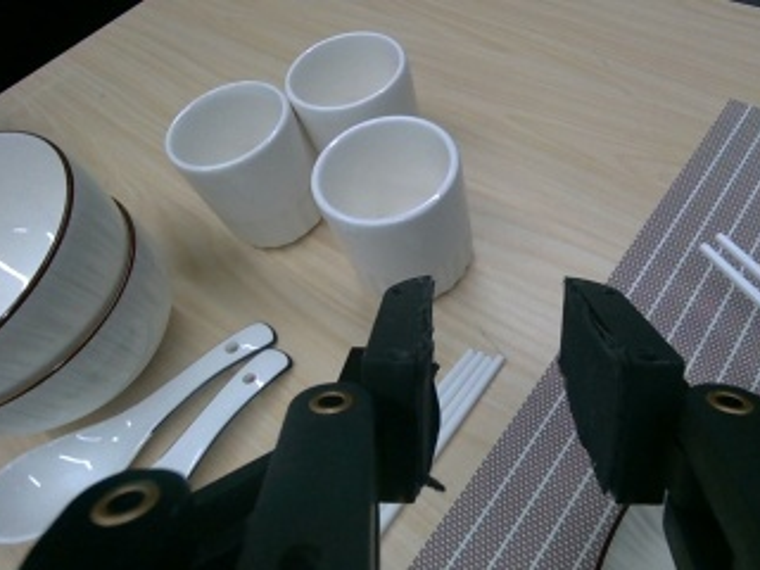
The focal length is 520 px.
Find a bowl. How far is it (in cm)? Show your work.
Position in the image: (39, 233)
Opposite edges: (40, 138), (40, 376)
Apparent span = 376 - 138 = 238 px
Physical span ≈ 9.6 cm
Distance from the camera = focal length × physical span / apparent span = 520 × 9.6 / 238 = 21.0 cm
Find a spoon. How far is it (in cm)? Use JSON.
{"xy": [29, 492], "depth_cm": 21.5}
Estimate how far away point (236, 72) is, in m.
0.386
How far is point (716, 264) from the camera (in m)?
0.242
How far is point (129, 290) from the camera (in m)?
0.210
